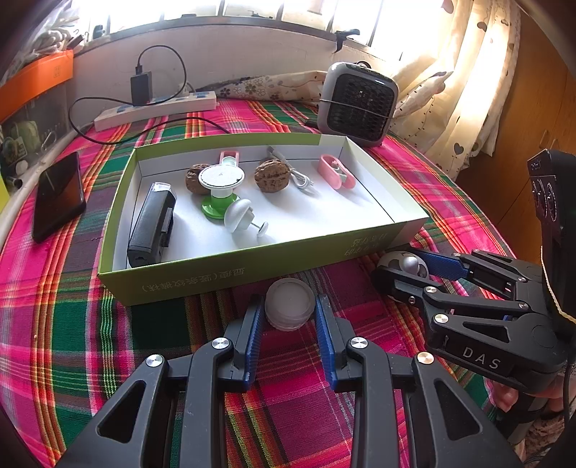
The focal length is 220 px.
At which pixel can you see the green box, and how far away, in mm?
[252, 266], 121 mm

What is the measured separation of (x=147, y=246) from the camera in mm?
106

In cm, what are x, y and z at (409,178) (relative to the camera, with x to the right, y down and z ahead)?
(18.8, -10.3, 29.6)

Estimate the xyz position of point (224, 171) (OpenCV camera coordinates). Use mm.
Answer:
(-47, -54, 154)

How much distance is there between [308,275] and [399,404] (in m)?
0.107

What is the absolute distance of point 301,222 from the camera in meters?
0.180

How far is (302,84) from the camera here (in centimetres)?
40.3

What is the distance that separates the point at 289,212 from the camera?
18.5 centimetres

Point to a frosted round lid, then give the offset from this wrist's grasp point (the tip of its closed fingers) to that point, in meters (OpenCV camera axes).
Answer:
(290, 304), offset (0.001, -0.003, -0.017)

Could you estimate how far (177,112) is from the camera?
322 millimetres

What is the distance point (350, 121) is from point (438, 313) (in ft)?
0.990

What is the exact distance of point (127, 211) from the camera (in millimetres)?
134

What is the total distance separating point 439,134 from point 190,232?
0.817m

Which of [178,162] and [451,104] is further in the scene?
[451,104]

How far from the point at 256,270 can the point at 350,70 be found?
30.8cm

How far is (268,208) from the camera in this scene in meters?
0.183

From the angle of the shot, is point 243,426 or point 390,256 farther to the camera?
point 390,256

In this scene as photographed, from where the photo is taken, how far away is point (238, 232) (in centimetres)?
16.0

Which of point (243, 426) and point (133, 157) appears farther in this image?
point (133, 157)
